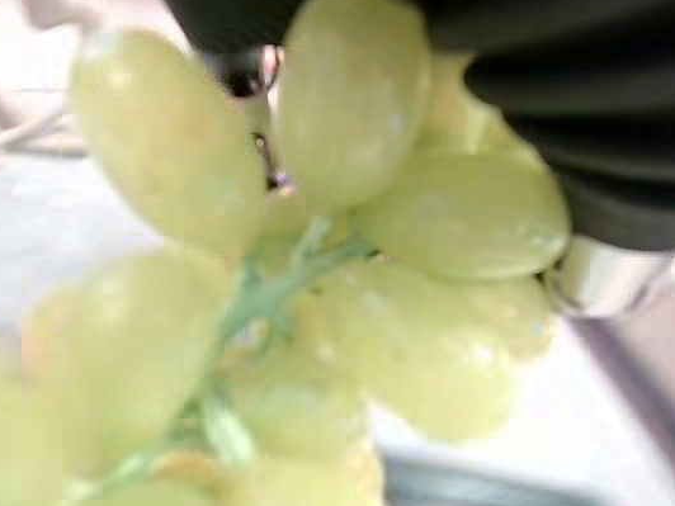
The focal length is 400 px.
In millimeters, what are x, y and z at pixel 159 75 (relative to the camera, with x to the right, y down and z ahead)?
(-30, -30, 69)

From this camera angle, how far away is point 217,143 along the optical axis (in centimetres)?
7.2

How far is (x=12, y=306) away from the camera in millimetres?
282

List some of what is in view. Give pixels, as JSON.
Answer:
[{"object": "grapes", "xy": [359, 249]}]

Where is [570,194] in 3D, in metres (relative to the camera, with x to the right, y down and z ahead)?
(0.040, -0.010, 0.068)

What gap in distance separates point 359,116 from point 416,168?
0.01 metres

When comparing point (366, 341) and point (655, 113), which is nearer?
point (655, 113)

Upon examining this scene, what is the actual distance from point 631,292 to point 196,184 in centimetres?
8.6

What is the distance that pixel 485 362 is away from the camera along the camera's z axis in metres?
0.08

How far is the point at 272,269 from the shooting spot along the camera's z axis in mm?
80

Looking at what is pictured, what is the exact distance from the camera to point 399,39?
61 mm

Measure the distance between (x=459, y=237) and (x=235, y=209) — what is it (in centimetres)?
4.1

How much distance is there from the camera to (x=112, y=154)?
2.84 inches

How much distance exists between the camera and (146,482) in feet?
0.20

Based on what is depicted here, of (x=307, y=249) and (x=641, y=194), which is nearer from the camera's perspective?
(x=641, y=194)

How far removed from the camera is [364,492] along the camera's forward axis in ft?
0.26

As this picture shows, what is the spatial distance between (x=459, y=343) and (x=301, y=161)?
46 mm
